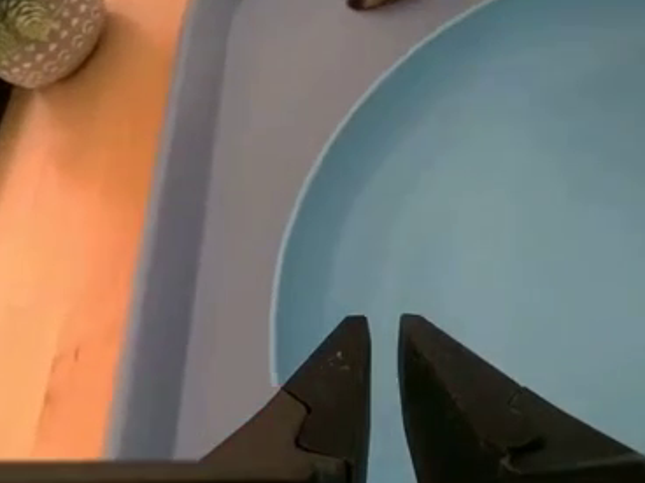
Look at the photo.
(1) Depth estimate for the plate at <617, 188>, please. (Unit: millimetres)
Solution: I'd say 199 millimetres.
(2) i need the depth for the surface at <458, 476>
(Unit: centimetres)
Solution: The camera is 7.6 centimetres from the surface at <458, 476>.
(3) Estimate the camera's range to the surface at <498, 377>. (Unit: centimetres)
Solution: That's 7.6 centimetres.
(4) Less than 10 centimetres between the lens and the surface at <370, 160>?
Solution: No.
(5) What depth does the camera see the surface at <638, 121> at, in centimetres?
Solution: Looks like 20.5 centimetres.
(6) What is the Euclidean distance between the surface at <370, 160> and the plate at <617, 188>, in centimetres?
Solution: That's roughly 9.2 centimetres.
